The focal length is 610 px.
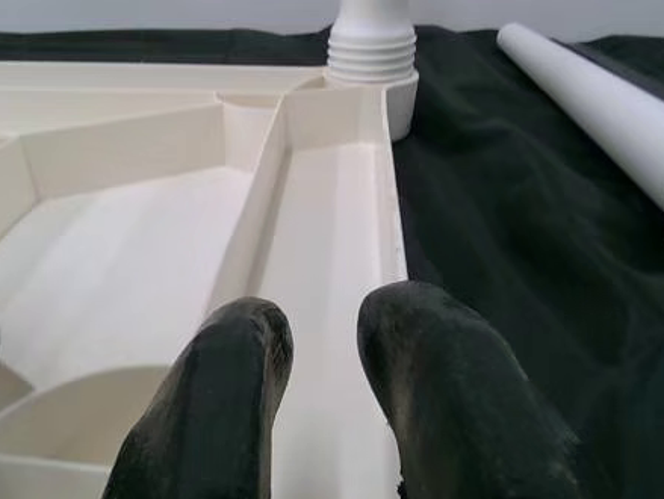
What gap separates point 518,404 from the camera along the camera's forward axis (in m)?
0.065

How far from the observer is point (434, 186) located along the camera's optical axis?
1.052ft

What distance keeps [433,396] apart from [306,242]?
0.674 feet

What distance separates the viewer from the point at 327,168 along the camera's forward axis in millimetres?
337

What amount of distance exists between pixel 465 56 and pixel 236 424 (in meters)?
0.514

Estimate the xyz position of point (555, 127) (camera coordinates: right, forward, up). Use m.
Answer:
(0.145, 0.415, 0.080)

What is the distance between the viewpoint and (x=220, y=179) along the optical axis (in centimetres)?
32.8

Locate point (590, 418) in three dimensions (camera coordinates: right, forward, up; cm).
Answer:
(7.3, 18.0, -4.8)

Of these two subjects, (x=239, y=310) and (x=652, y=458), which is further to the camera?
(x=652, y=458)

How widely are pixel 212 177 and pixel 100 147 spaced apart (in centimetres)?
6.0

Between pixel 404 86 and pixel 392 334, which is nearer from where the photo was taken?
pixel 392 334

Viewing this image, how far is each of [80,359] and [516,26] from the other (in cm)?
48.9

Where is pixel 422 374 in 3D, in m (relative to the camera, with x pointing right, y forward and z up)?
(0.011, 0.075, -0.015)

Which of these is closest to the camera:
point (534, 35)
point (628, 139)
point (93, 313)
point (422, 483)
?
point (422, 483)

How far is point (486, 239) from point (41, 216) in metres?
0.217

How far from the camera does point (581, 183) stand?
1.031ft

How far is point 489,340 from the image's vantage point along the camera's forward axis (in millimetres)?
76

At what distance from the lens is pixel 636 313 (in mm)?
220

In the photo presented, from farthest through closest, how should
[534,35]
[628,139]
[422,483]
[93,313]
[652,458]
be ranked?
1. [534,35]
2. [628,139]
3. [93,313]
4. [652,458]
5. [422,483]

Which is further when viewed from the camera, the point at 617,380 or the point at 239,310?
the point at 617,380

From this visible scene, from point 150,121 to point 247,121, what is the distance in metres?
0.051

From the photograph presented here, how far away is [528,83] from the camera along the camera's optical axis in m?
0.494

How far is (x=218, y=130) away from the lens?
12.89 inches
